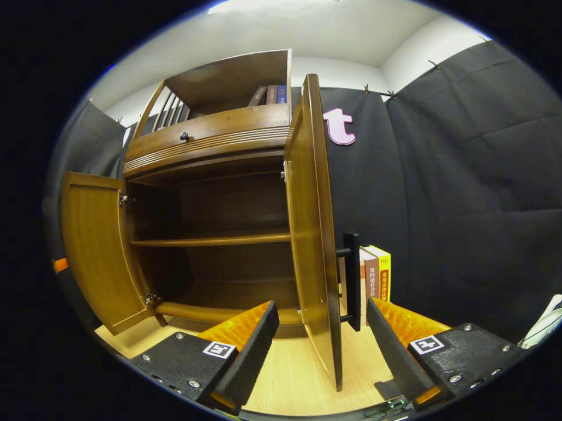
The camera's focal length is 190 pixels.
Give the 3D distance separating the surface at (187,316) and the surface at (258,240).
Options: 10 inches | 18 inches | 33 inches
18 inches
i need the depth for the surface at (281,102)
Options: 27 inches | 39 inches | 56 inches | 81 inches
27 inches
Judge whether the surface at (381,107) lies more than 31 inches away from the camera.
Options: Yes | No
Yes
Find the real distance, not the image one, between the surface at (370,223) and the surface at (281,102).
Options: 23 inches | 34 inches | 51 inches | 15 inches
34 inches
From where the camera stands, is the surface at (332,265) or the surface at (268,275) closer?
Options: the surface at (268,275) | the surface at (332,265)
the surface at (332,265)
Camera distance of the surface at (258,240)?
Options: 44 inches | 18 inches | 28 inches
18 inches
